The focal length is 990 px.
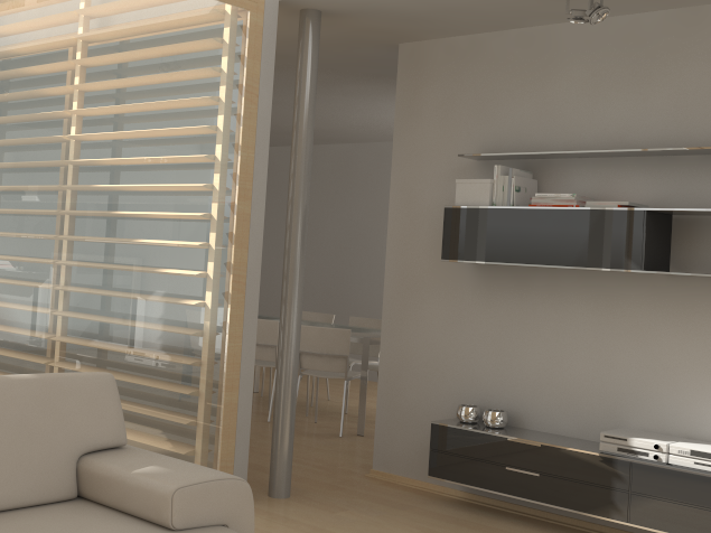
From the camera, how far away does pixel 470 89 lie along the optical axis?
581 centimetres

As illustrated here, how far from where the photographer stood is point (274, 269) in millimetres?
12296

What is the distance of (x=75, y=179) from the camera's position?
4.45 m

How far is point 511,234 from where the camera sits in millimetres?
5242

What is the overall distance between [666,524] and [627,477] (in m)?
0.27

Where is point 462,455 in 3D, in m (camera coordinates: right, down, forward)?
(0.58, 1.02, 5.39)

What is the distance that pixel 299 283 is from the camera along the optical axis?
5475 millimetres

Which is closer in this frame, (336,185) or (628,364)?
(628,364)

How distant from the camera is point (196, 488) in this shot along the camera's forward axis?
3.22 m

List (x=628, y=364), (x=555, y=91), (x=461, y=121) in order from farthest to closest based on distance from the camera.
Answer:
(x=461, y=121), (x=555, y=91), (x=628, y=364)

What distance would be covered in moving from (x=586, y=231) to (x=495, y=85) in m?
1.19

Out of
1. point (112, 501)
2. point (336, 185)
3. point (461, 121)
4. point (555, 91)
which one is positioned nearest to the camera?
point (112, 501)

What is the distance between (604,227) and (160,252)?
2.18m

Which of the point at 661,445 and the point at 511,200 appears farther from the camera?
the point at 511,200

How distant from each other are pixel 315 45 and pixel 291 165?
678 millimetres

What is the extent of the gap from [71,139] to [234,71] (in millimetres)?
1050

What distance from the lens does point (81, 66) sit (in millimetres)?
4444

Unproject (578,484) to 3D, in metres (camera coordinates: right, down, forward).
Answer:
(1.10, 1.07, 4.93)

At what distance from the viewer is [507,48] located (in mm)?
5653

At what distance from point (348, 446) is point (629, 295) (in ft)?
9.04

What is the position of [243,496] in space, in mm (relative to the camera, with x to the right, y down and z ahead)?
(-378, 775, 3378)

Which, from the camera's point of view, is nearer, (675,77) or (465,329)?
(675,77)

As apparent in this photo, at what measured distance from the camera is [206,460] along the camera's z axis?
512 cm
